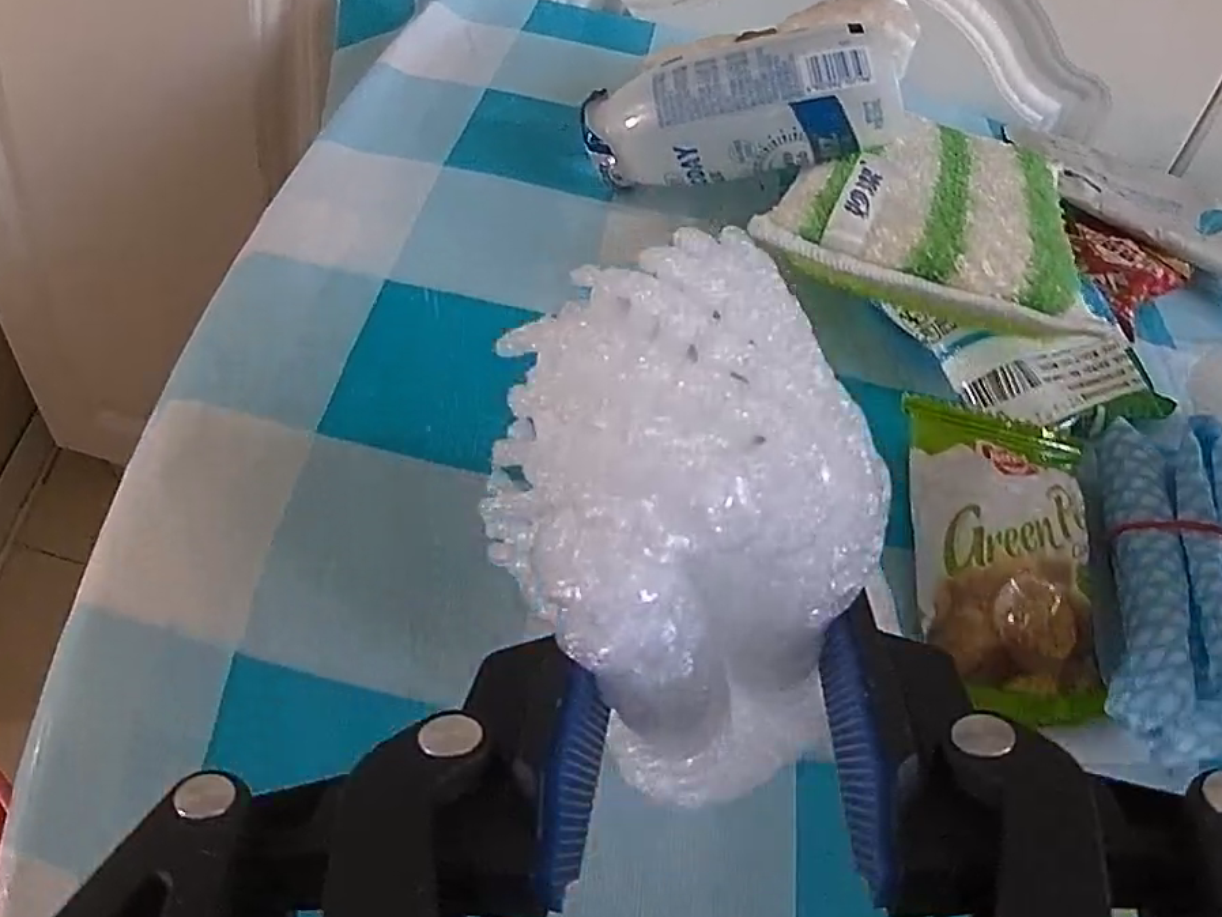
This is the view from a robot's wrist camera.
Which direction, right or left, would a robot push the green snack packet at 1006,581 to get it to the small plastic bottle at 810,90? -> left
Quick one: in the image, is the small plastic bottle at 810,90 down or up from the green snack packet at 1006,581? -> up
